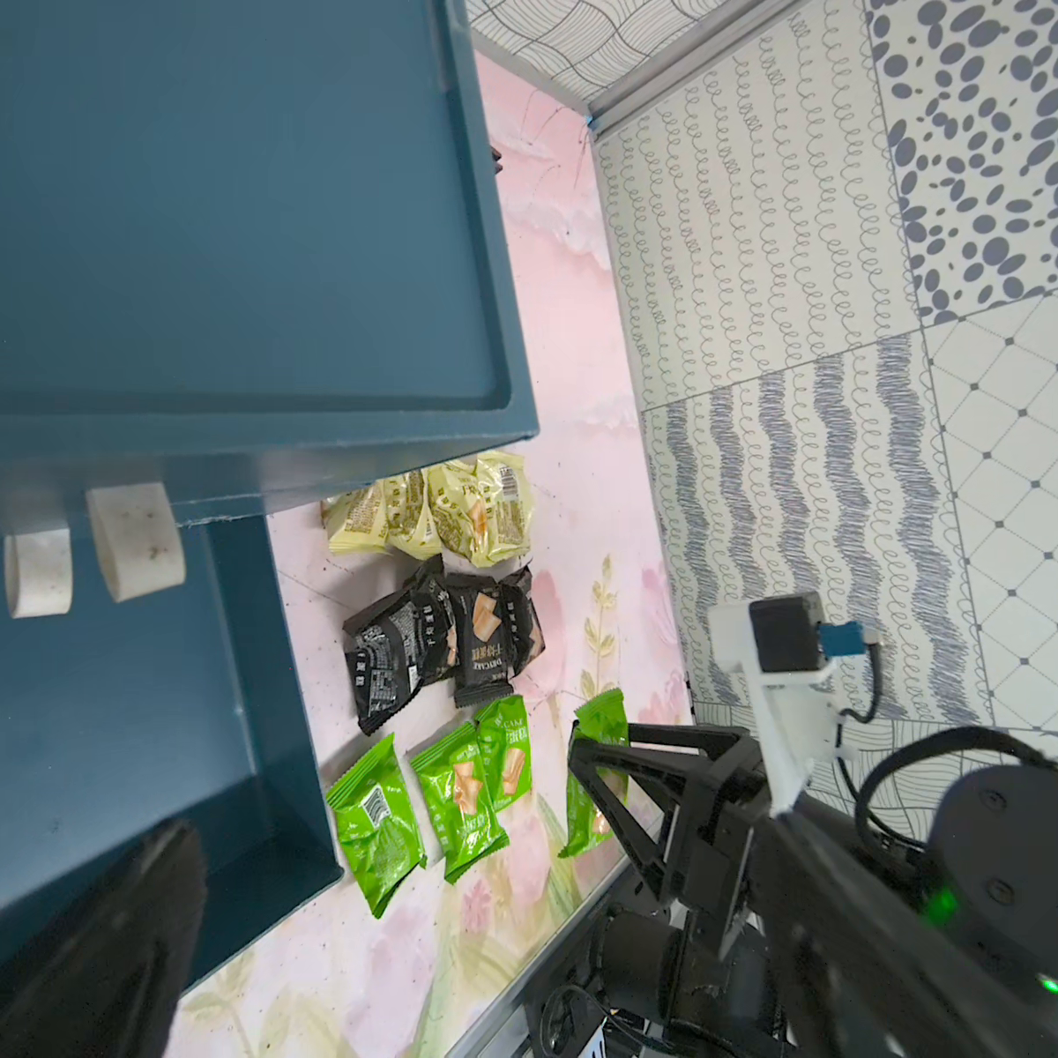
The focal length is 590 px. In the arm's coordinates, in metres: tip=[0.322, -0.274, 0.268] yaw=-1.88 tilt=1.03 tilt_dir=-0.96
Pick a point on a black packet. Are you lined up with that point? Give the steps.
Black packet: at (400, 655)
Spot straight below the gripper: (90, 756)
Gap right in the image ≈ 0.144 m
Gap up in the image ≈ 0.045 m
Image right, in the arm's axes = (cos(yaw), sin(yaw)) = (cos(-1.88), sin(-1.88)) = (-0.304, -0.953)
Image up, in the arm's axes = (-sin(yaw), cos(yaw)) = (0.953, -0.304)
Move = gap right * image right + gap up * image up = 0.144 * (-0.304, -0.953) + 0.045 * (0.953, -0.304) = (-0.001, -0.151) m
Target = tip + move = (0.322, -0.274) + (-0.001, -0.151) = (0.321, -0.425) m
Length of the move = sqrt((-0.001)^2 + (-0.151)^2) = 0.151 m
Lined up (within 0.02 m)? 0.151 >= 0.02, so no
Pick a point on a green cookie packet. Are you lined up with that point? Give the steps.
Green cookie packet: at (448, 765)
Spot straight below the gripper: (90, 756)
Gap right in the image ≈ 0.203 m
Gap up in the image ≈ -0.018 m
Image right, in the arm's axes = (cos(yaw), sin(yaw)) = (cos(-1.88), sin(-1.88)) = (-0.304, -0.953)
Image up, in the arm's axes = (-sin(yaw), cos(yaw)) = (0.953, -0.304)
Move = gap right * image right + gap up * image up = 0.203 * (-0.304, -0.953) + (-0.018) * (0.953, -0.304) = (-0.079, -0.188) m
Target = tip + move = (0.322, -0.274) + (-0.079, -0.188) = (0.243, -0.462) m
Length of the move = sqrt((-0.079)^2 + (-0.188)^2) = 0.204 m
Lined up (within 0.02 m)? 0.204 >= 0.02, so no
